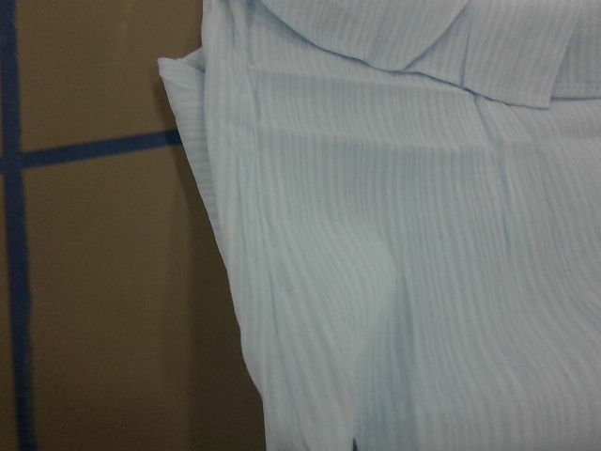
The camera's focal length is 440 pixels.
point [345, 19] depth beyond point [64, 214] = 0.055 metres.
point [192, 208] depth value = 0.223 metres.
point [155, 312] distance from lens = 0.203 metres.
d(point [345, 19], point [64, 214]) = 0.198 metres.
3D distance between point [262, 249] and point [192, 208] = 0.045 metres.
